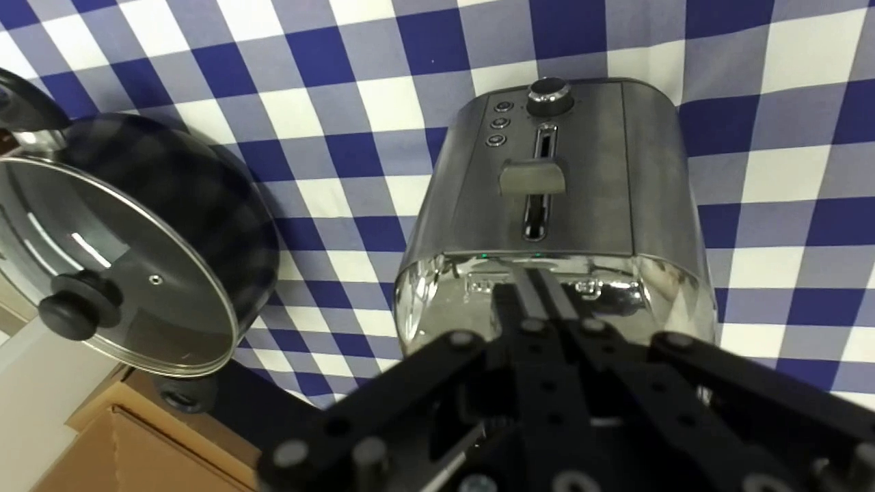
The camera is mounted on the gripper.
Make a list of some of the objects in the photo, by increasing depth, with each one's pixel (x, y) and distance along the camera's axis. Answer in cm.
1. silver toaster: [586, 183], 24.1 cm
2. black cooking pot: [132, 239], 42.4 cm
3. glass pot lid: [102, 271], 43.0 cm
4. cardboard box: [134, 392], 79.4 cm
5. cardboard box: [116, 452], 85.3 cm

